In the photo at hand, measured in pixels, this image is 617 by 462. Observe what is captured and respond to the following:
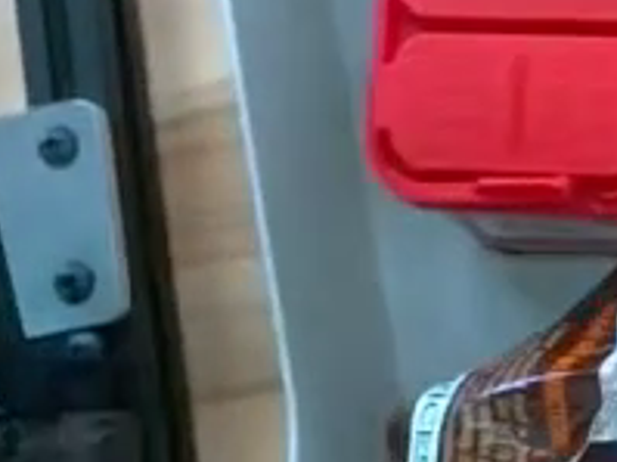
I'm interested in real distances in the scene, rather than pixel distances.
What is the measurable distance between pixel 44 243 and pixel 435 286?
87 mm

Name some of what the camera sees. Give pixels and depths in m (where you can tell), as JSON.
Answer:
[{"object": "red lid", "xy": [534, 1], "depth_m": 0.149}, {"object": "orange snack packet", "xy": [606, 404]}]

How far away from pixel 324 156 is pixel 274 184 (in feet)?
0.10

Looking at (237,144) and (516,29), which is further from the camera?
(237,144)

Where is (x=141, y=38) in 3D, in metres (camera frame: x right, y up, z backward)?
(-0.039, 0.047, -0.266)

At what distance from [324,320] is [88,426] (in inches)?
1.92

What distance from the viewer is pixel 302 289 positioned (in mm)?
200

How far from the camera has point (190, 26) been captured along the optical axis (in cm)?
26.5

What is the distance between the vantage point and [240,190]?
0.26 meters

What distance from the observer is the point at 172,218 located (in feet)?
0.86

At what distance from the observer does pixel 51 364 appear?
237 millimetres

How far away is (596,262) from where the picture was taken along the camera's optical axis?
0.724ft

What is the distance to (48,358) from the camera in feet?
0.78

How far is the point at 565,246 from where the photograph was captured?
0.20m

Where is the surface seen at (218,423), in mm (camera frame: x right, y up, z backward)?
(-21, -47, -250)

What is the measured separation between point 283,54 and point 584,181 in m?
0.09

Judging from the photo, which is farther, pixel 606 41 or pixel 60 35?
pixel 60 35
